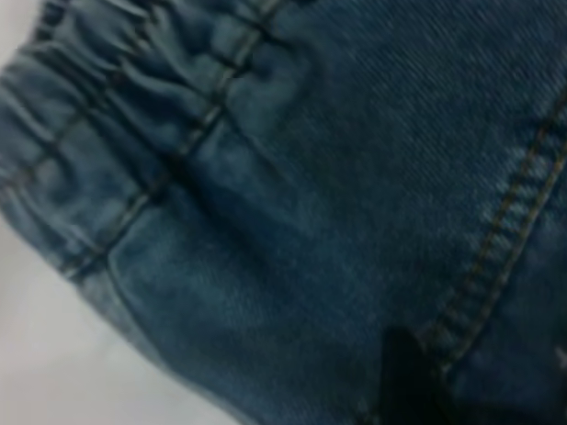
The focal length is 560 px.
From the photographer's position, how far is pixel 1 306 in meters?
0.196

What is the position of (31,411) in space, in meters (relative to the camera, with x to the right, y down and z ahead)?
(-0.090, 0.071, 0.200)

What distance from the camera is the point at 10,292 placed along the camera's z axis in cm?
19.4

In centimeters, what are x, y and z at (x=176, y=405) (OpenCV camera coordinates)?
(-3.5, 6.4, 18.5)

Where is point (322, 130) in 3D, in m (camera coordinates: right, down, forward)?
(0.010, -0.022, 0.152)

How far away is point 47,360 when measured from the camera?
0.195 m

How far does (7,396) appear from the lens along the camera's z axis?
20.2 cm

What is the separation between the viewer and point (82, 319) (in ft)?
0.620

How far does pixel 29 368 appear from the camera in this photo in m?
0.197

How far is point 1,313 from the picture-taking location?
0.644 ft

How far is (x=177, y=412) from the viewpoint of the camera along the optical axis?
0.607ft

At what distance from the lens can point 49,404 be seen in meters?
0.198
